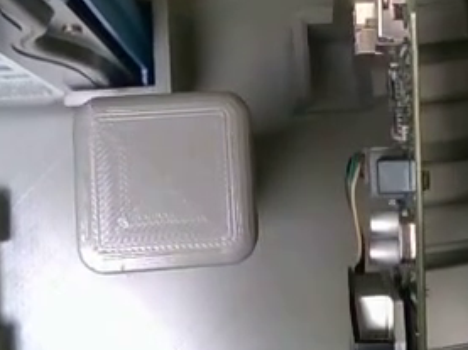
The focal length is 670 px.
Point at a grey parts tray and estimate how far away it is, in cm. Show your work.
Pixel: (163, 161)
Edge pixels: (76, 184), (252, 172)
Span in pixels = sqrt((252 - 76)^2 + (184 - 172)^2) = 176 px
Physical span: about 2.9 cm
Distance = focal length * physical span / span in pixels = 670 * 2.9 / 176 = 11.0 cm
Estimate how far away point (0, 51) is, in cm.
16.1
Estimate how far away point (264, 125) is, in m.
0.254
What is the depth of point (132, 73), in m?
0.210
